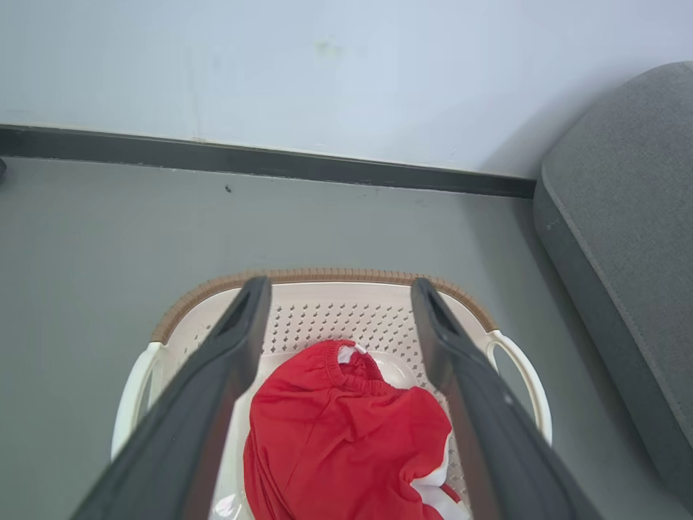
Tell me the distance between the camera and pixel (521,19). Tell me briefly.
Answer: The depth of pixel (521,19) is 419 millimetres.
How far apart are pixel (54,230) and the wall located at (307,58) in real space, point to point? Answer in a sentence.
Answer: From pixel (54,230) to the wall located at (307,58) it is 376 millimetres.
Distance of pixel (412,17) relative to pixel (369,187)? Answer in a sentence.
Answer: A string stretched from pixel (369,187) to pixel (412,17) would measure 250 millimetres.
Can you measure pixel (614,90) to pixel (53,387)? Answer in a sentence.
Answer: In the real scene, pixel (614,90) and pixel (53,387) are separated by 773 millimetres, point to point.
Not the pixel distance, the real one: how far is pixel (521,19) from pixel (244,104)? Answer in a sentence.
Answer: A straight line from pixel (521,19) to pixel (244,104) would be 351 millimetres long.
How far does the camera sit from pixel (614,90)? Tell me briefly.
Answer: The distance between the lens and pixel (614,90) is 486 millimetres.
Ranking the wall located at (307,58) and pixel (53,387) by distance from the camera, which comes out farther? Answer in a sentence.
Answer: Comparing how far the wall located at (307,58) and pixel (53,387) are from the camera, the farther is the wall located at (307,58).
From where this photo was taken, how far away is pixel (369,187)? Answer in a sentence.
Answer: The estimated depth of pixel (369,187) from the camera is 599 millimetres.
